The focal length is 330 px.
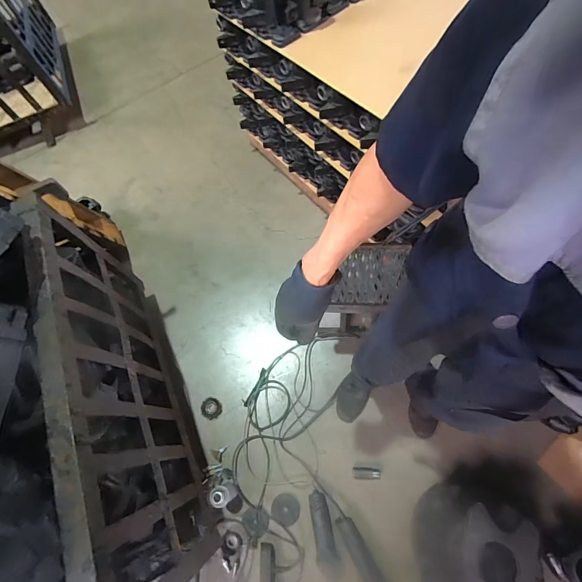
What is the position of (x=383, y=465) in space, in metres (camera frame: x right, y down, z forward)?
(0.316, 0.599, 1.144)

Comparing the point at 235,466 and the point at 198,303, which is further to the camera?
the point at 198,303

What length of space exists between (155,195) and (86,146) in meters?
0.64

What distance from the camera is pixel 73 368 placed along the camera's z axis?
28.75 inches

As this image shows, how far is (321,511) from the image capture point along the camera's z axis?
109.4 centimetres

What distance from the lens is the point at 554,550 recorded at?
939 mm

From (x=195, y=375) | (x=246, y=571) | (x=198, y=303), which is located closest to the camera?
(x=246, y=571)

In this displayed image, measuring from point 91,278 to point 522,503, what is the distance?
57.94 inches

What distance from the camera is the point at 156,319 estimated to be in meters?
1.36

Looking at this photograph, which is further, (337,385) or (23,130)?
(23,130)

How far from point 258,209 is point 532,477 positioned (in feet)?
4.77

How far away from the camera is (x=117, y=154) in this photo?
1922mm

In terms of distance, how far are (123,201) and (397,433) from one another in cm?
168.9

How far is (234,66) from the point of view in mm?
1351

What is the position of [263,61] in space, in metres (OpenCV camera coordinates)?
(-0.098, -0.812, 1.183)

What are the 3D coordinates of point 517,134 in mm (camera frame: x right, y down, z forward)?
(111, -77, 163)

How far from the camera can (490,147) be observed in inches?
6.72

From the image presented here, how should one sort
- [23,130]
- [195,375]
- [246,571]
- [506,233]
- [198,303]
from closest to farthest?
[506,233] → [246,571] → [195,375] → [198,303] → [23,130]

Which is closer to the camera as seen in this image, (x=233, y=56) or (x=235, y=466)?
(x=235, y=466)

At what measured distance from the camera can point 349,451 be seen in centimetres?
117.4

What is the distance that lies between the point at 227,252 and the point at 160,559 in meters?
1.11

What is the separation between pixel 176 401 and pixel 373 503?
0.75m

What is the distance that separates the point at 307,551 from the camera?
1055 mm
